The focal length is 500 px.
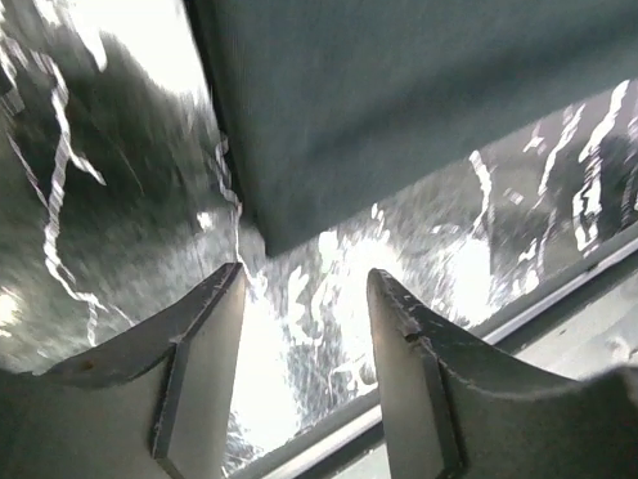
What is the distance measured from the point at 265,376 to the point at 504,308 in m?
0.146

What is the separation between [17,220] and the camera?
13.1cm

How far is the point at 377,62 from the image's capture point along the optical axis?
166 mm

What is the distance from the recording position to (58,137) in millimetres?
128

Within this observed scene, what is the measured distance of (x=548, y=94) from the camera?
0.214m

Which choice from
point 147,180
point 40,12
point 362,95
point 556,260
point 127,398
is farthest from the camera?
point 556,260

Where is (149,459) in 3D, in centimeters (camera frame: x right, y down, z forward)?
(-2.4, 3.1, 7.2)

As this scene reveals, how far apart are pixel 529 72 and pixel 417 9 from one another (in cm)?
6.6

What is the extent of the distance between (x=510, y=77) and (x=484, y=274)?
0.319 ft

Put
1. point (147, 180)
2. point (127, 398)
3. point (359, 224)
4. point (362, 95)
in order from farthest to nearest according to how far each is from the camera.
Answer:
point (359, 224), point (362, 95), point (147, 180), point (127, 398)

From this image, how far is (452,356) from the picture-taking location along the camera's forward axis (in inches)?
3.17

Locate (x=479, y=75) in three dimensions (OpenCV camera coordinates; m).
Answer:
(0.062, -0.063, 0.191)

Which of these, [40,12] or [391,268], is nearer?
[40,12]

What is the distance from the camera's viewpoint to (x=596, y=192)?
0.896ft

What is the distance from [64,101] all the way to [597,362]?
1.239ft

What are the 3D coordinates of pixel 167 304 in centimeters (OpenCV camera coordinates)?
(-5.0, 2.1, 16.5)

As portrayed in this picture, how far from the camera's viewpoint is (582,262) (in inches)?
12.04

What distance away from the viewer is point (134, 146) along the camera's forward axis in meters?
0.138

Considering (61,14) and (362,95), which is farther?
(362,95)

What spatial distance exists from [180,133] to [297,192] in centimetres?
4.6

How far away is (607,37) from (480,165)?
3.16 inches

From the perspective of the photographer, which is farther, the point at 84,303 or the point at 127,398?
the point at 84,303

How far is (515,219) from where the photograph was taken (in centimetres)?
24.5
